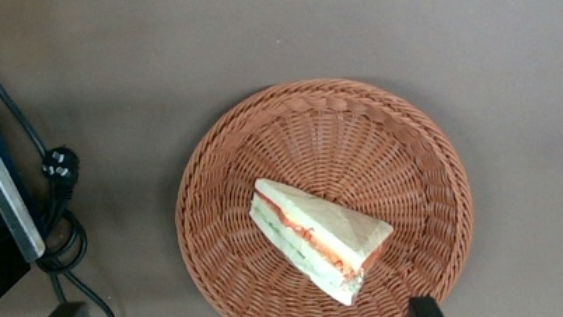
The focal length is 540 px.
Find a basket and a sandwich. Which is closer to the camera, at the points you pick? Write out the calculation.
Basket: at (420, 164), depth ≈ 55.6 cm
Sandwich: at (318, 236), depth ≈ 49.3 cm
Compare the depths: 49.3 < 55.6
Closer to the camera: sandwich
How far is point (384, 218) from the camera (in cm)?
57.4
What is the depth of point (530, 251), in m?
0.599
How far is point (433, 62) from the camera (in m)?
0.550
